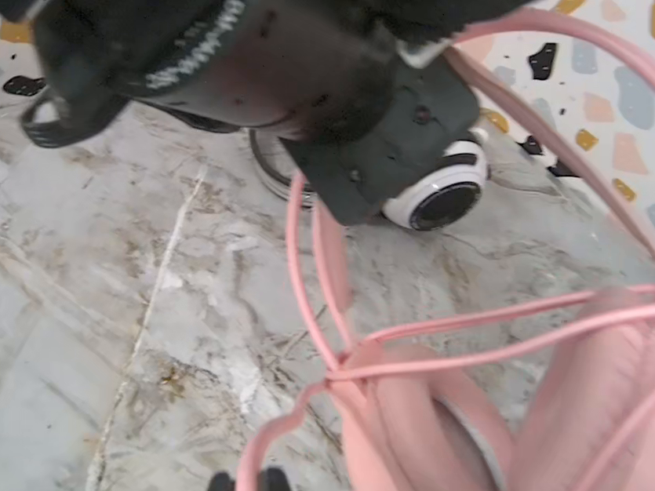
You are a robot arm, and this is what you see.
Measure the pink headset at (566, 464) to point (158, 41), straight line. I need it in millimetres. Answer in JSON. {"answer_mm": 206}
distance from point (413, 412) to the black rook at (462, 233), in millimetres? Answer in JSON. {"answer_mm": null}
